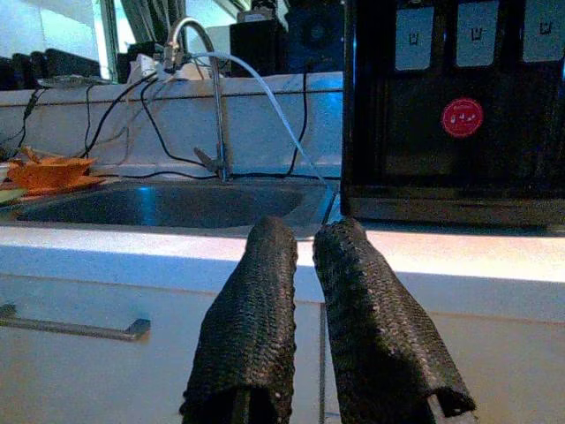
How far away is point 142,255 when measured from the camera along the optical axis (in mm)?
342

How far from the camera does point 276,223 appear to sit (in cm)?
10.1

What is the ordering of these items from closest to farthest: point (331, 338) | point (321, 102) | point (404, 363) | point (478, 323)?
point (404, 363) < point (331, 338) < point (478, 323) < point (321, 102)

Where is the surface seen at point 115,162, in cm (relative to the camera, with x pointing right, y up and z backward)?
(-43.8, 11.8, -92.1)

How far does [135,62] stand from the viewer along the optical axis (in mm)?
900

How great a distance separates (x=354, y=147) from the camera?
458 millimetres

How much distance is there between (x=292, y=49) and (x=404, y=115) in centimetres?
48.4

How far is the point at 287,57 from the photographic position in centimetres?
86.3

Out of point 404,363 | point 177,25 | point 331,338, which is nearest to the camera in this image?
point 404,363

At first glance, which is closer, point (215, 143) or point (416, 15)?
point (416, 15)

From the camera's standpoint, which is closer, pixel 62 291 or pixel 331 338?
pixel 331 338

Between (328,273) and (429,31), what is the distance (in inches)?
16.20

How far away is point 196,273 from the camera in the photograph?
13.04 inches

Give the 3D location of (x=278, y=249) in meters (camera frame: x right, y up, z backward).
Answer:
(-0.001, -0.010, -0.087)

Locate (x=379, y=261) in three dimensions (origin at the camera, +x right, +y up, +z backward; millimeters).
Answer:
(21, -12, -77)

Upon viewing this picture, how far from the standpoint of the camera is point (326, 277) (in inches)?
3.45

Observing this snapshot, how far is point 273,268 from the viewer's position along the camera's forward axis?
0.077 meters

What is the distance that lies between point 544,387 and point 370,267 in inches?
12.75

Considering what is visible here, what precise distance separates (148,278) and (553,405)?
37.1 centimetres

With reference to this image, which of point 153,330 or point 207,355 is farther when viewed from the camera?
point 153,330

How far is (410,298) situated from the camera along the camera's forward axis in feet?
0.228

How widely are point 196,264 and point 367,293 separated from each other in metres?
0.284

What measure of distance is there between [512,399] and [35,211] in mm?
741
